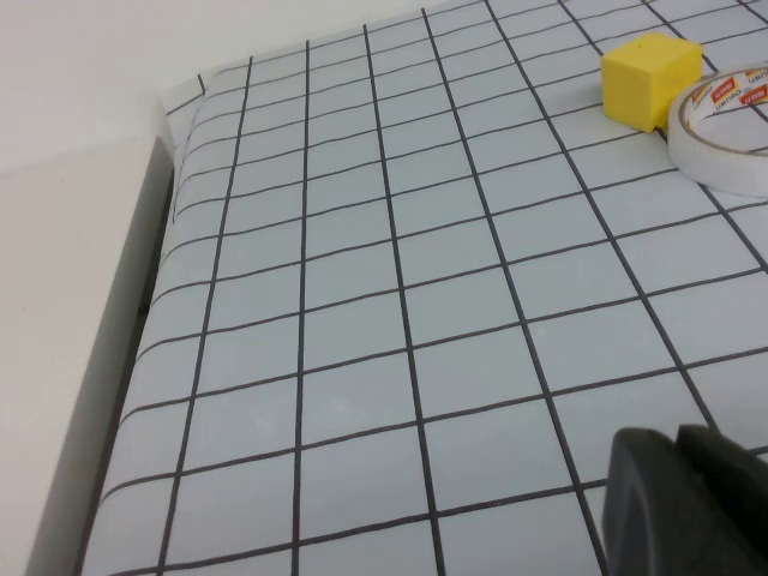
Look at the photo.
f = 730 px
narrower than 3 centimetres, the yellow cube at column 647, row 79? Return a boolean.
False
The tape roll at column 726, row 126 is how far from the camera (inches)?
The tape roll at column 726, row 126 sits about 15 inches away.
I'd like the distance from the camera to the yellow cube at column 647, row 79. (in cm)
Its depth is about 36 centimetres.
